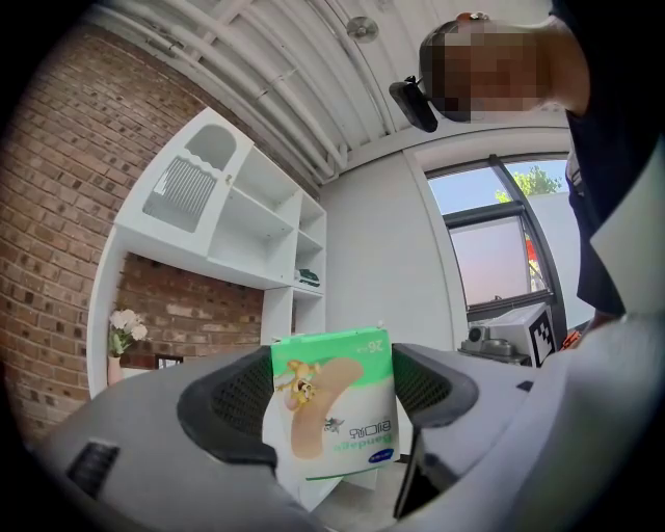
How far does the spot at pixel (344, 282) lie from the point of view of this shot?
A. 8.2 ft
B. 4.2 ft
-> B
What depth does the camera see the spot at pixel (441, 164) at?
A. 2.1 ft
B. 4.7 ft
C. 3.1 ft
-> B
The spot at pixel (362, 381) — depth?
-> 0.2 ft
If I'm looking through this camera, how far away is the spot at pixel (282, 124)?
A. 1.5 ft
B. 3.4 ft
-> B
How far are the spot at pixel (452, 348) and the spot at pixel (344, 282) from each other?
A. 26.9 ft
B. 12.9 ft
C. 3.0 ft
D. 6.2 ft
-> C
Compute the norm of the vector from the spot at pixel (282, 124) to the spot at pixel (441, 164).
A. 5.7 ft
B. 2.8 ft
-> A
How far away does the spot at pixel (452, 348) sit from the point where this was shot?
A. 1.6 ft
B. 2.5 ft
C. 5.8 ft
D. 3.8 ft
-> B
